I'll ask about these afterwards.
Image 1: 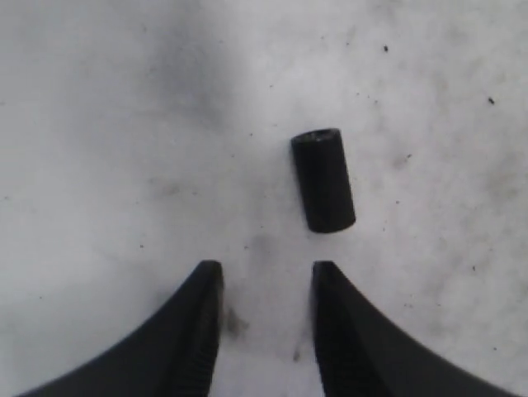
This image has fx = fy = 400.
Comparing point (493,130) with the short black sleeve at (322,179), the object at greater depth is point (493,130).
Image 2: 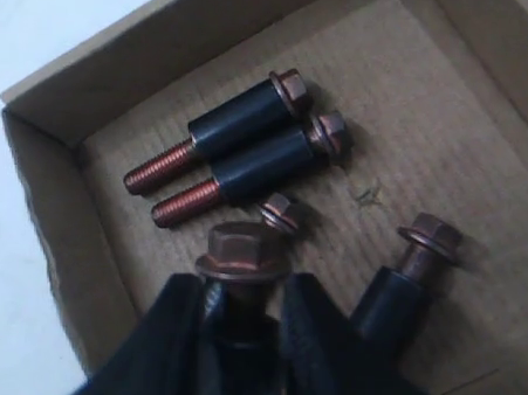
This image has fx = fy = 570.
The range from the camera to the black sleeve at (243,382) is 0.106 m.
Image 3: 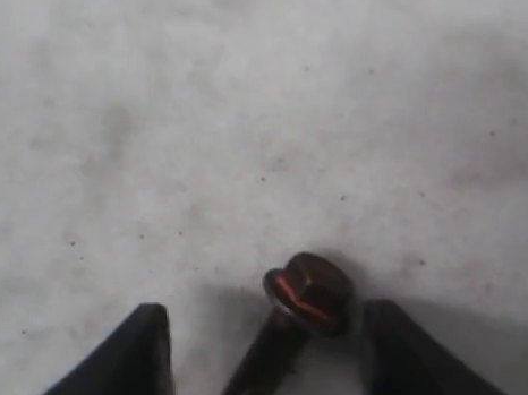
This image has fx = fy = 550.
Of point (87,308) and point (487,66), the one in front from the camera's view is point (487,66).
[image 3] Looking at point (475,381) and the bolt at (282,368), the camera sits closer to point (475,381).
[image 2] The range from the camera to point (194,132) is 0.199 m.
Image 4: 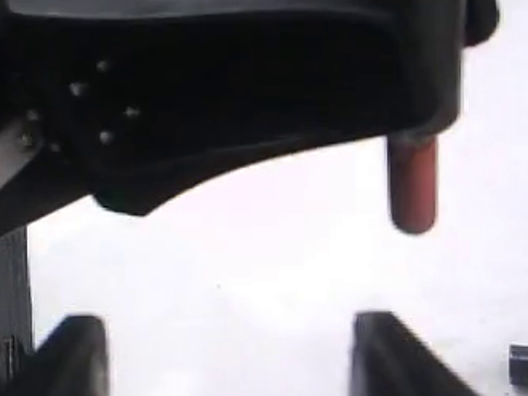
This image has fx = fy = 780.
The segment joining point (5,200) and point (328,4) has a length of 0.079 m.
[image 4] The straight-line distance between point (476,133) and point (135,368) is 0.284 m.
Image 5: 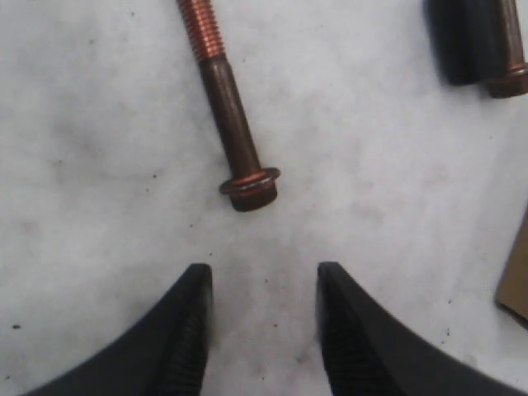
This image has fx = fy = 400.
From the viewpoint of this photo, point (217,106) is 0.122 m away.
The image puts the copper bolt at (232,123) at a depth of 0.122 m.
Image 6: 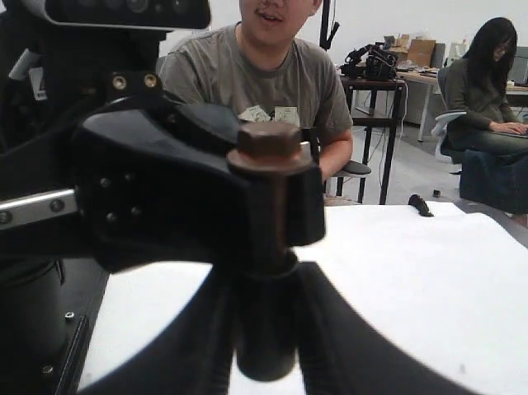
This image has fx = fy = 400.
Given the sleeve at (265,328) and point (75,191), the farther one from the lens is point (75,191).
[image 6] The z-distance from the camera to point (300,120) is 0.812 m.
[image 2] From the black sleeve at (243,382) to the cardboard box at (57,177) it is 0.127 m.
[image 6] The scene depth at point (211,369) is 0.068 m.
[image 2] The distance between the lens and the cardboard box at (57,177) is 0.204 m.
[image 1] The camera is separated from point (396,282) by 0.172 m.
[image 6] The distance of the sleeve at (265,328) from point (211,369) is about 0.038 m.
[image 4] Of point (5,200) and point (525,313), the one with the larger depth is point (525,313).
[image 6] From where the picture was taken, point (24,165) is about 0.137 m away.
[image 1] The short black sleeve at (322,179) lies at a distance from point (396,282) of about 0.065 m.
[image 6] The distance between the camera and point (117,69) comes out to 0.180 m.
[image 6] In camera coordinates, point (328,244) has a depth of 0.601 m.
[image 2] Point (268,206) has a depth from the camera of 0.189 m.
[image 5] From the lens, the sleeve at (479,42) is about 0.131 m away.
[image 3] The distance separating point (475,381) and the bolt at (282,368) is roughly 0.051 m.
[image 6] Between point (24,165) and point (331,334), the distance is 0.116 m.
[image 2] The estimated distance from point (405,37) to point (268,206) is 0.081 m.
